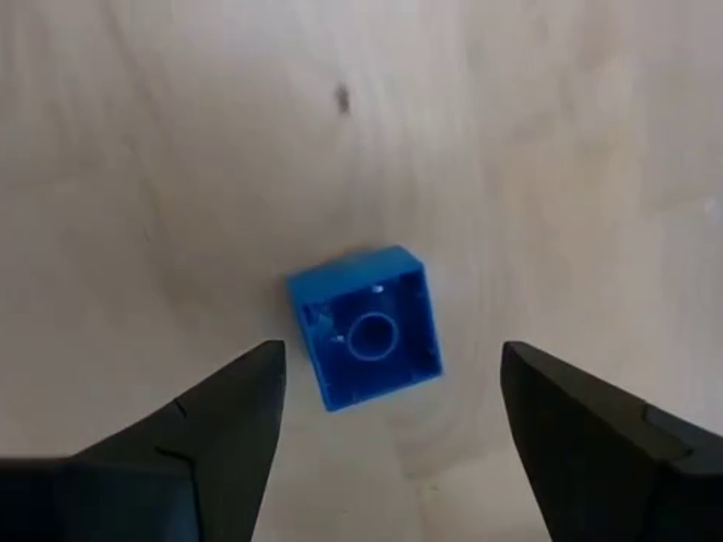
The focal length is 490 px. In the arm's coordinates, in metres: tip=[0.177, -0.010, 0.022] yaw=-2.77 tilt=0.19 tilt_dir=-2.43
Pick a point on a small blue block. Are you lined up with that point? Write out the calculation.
Small blue block: pixel (366, 330)
Where the gripper would land: (370, 318)
Error right in the image ≈ -0.001 m
Error up in the image ≈ -0.004 m
Image right, in the arm's axes = (cos(yaw), sin(yaw)) = (cos(-2.77), sin(-2.77)) = (-0.932, -0.363)
Image up, in the arm's axes = (-sin(yaw), cos(yaw)) = (0.363, -0.932)
Move = error right · image right + error up · image up = -0.001 · (-0.932, -0.363) + (-0.004) · (0.363, -0.932) = (-0.001, 0.004) m
Goal = tip + move = (0.177, -0.010) + (-0.001, 0.004) = (0.176, -0.006) m
Length of the move = √((-0.001)² + 0.004²) = 0.004 m
Lined up (within 0.02 m)? 0.004 < 0.02, so yes
